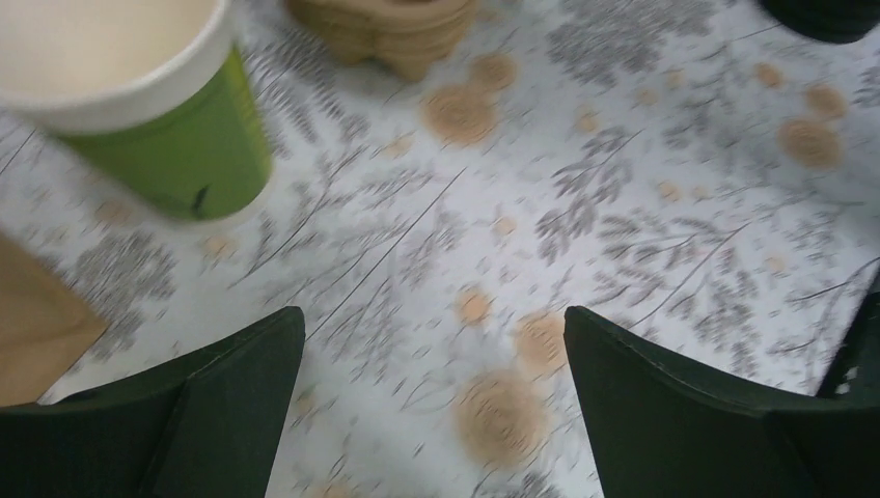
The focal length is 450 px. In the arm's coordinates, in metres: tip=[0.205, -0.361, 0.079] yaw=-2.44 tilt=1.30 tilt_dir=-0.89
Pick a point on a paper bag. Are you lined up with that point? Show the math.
Paper bag: at (50, 326)
Spot straight below the gripper: (425, 352)
Error right in the picture ≈ -0.154 m
Error up in the picture ≈ 0.002 m
Picture right, in the arm's axes = (cos(yaw), sin(yaw)) = (cos(-2.44), sin(-2.44)) = (-0.764, -0.645)
Picture up, in the arm's axes = (-sin(yaw), cos(yaw)) = (0.645, -0.764)
Move = error right × picture right + error up × picture up = -0.154 × (-0.764, -0.645) + 0.002 × (0.645, -0.764) = (0.119, 0.098) m
New position = tip + move = (0.205, -0.361) + (0.119, 0.098) = (0.324, -0.263) m
Length of the move = √(0.119² + 0.098²) = 0.154 m
Lined up (within 0.02 m)? 0.154 ≥ 0.02, so no
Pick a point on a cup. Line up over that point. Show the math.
Cup: at (166, 70)
Spot straight below the gripper: (425, 352)
Error right in the picture ≈ -0.084 m
Error up in the picture ≈ 0.060 m
Picture right, in the arm's axes = (cos(yaw), sin(yaw)) = (cos(-2.44), sin(-2.44)) = (-0.764, -0.645)
Picture up, in the arm's axes = (-sin(yaw), cos(yaw)) = (0.645, -0.764)
Move = error right × picture right + error up × picture up = -0.084 × (-0.764, -0.645) + 0.060 × (0.645, -0.764) = (0.103, 0.008) m
New position = tip + move = (0.205, -0.361) + (0.103, 0.008) = (0.308, -0.353) m
Length of the move = √(0.103² + 0.008²) = 0.103 m
Lined up before the move (within 0.02 m)? 0.103 ≥ 0.02, so no
